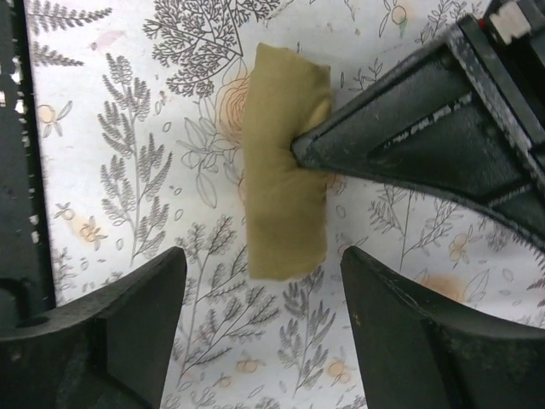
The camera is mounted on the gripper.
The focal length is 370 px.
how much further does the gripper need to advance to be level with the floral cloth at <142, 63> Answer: Roughly 8.6 centimeters.
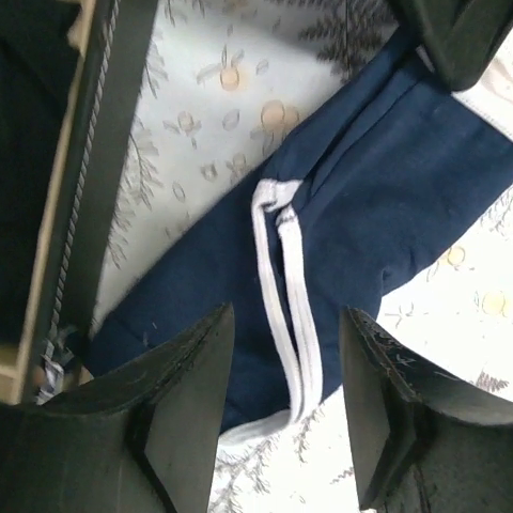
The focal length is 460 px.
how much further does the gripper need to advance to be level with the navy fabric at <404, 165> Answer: Roughly 6.8 centimeters.
